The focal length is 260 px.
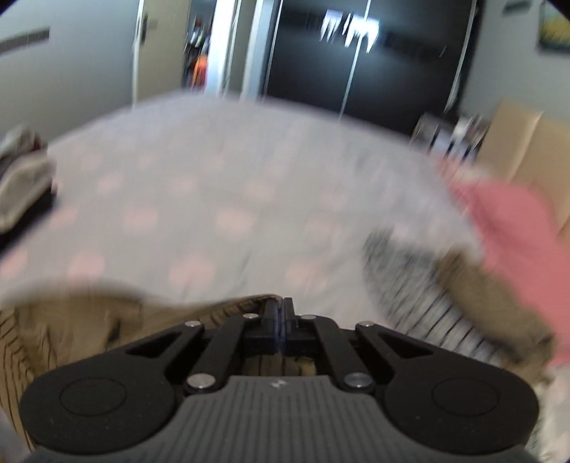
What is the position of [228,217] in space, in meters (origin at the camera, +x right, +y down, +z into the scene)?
(-0.104, -0.046, 0.523)

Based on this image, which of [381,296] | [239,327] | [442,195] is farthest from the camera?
[442,195]

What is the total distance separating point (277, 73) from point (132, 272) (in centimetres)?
234.5

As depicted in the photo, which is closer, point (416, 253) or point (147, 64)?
point (416, 253)

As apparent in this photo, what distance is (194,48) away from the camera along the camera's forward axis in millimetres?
3124

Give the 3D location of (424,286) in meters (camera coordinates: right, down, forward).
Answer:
(0.240, 0.078, 0.399)

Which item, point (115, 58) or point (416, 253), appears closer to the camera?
point (416, 253)

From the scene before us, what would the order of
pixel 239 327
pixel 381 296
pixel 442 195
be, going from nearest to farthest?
pixel 239 327
pixel 381 296
pixel 442 195

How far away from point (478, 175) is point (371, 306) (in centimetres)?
104.8

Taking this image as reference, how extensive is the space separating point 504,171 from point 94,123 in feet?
6.489

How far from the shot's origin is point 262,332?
95 millimetres

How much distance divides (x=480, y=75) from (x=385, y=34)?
0.858m

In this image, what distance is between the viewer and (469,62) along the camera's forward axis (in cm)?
149.3

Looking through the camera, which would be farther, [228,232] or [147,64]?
[147,64]

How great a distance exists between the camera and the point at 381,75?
184.9 centimetres

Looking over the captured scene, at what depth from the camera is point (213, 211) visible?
0.529 meters

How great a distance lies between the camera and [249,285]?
0.406 metres

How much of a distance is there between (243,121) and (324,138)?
1.143 feet

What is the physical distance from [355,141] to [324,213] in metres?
0.695

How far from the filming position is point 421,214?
697 millimetres

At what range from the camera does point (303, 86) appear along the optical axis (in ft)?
6.926

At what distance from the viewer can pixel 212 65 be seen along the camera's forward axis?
3045 mm

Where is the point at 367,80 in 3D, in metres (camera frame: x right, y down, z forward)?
(0.741, -1.377, 1.915)
